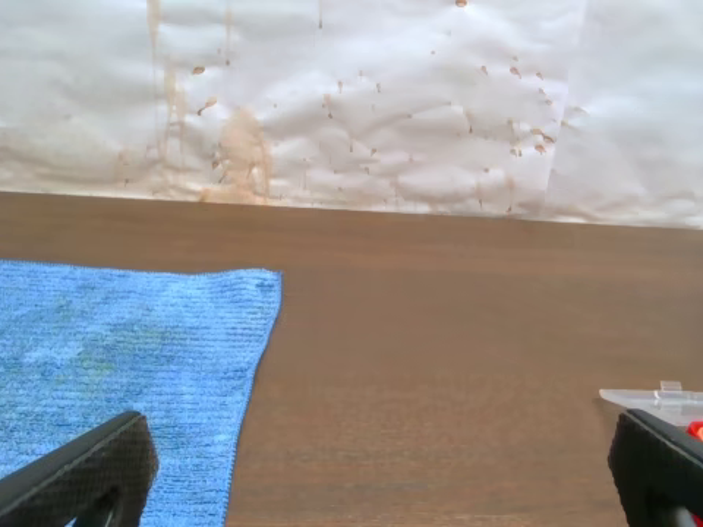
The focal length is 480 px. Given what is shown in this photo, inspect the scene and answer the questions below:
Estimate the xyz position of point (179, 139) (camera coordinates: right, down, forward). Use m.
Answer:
(-0.210, -0.151, 0.589)

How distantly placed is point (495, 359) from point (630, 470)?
309 millimetres

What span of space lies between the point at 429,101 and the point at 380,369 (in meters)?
0.352

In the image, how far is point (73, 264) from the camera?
47.0 centimetres

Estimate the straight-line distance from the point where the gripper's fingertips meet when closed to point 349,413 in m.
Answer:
0.237

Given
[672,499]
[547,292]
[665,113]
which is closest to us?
[672,499]

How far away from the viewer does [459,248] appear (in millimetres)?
550

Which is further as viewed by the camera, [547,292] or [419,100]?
[419,100]

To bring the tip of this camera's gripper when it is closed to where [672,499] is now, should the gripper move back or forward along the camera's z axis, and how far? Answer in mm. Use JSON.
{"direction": "back", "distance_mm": 26}

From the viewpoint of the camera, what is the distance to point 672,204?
24.84 inches

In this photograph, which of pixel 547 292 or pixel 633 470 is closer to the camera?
pixel 633 470

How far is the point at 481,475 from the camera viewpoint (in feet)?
0.938

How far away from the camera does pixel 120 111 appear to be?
57.3 centimetres

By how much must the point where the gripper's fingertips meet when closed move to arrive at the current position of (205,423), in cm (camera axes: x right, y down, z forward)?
(-9.7, 6.7, 21.1)

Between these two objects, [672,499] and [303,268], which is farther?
[303,268]

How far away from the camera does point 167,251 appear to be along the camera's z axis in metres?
0.505

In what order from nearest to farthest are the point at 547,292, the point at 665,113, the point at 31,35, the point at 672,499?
the point at 672,499
the point at 547,292
the point at 31,35
the point at 665,113

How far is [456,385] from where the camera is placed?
1.159ft

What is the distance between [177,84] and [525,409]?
19.91 inches

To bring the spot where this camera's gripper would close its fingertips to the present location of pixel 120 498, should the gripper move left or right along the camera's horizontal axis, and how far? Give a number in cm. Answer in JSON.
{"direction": "left", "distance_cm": 4.8}

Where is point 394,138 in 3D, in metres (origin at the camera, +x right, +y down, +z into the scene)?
(0.054, -0.155, 0.589)

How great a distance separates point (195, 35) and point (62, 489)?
56.0 centimetres

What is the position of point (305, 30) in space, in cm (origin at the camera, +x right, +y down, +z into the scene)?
(-5.1, -26.3, 53.6)

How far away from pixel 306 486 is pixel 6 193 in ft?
1.852

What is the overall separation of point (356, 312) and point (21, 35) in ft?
1.585

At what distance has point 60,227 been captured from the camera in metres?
0.537

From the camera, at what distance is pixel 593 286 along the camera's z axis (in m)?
0.489
